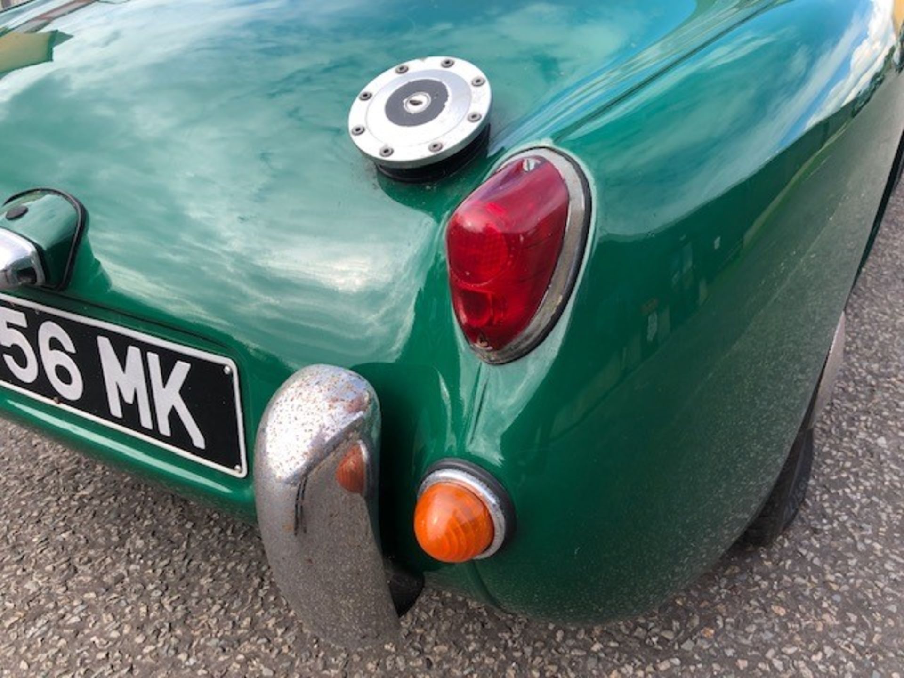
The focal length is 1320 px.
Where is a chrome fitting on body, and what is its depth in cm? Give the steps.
Location: (325, 504)
Endpoints: (308, 368), (343, 644)
Size in the image = √((343 - 308)² + (644 - 368)²) = 278 px
Physical size ≈ 21.3 cm
Distance = focal length · physical size / size in the image = 1320 · 21.3 / 278 = 101.1 cm
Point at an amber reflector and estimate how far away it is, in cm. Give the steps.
Location: (452, 522)
Endpoints: (423, 493), (481, 552)
Size in the image = √((481 - 423)² + (552 - 493)²) = 83 px
Physical size ≈ 6.2 cm
Distance = focal length · physical size / size in the image = 1320 · 6.2 / 83 = 98.6 cm
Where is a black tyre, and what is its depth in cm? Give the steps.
Location: (784, 494)
Endpoints: (758, 545), (812, 428)
Size in the image = √((812 - 758)² + (545 - 428)²) = 129 px
Physical size ≈ 14.3 cm
Distance = focal length · physical size / size in the image = 1320 · 14.3 / 129 = 146.3 cm
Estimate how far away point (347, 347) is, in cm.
104.9
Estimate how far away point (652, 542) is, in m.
1.064
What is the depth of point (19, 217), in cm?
116.5
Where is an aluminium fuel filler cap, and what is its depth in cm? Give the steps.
Location: (422, 117)
Endpoints: (355, 143), (491, 90)
Size in the image = √((491 - 355)² + (143 - 90)²) = 146 px
Physical size ≈ 11.8 cm
Distance = focal length · physical size / size in the image = 1320 · 11.8 / 146 = 106.7 cm
